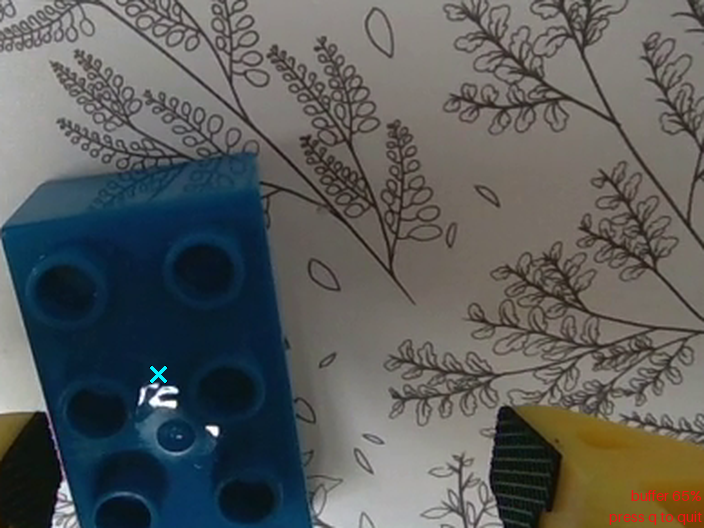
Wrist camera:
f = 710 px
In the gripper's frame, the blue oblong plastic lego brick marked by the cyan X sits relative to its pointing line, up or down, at 0.011 meters up.
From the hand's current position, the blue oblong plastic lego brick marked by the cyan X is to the left.
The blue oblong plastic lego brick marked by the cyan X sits 0.089 meters from the camera.
